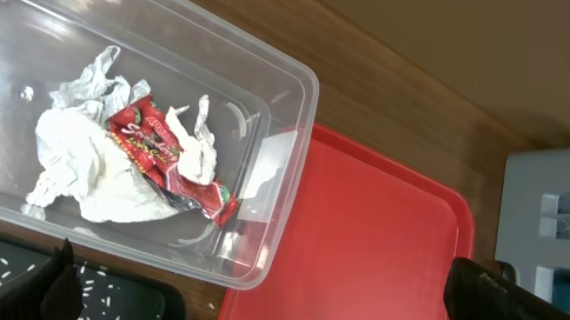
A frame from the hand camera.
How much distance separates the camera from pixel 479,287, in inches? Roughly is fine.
3
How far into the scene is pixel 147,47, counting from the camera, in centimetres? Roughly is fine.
35
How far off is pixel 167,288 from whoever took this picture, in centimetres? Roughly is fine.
34
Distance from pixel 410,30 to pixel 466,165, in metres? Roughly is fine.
0.21
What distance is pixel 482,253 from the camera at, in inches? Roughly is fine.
21
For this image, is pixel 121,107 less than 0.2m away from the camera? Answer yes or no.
No
